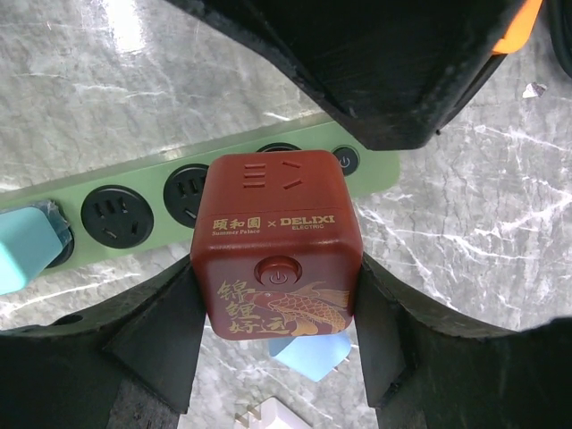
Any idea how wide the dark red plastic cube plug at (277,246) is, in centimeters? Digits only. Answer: 5.5
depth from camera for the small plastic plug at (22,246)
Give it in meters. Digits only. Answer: 0.148
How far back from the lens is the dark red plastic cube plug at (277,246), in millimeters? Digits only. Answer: 110
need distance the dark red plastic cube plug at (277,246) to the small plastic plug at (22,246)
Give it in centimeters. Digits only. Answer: 11.6
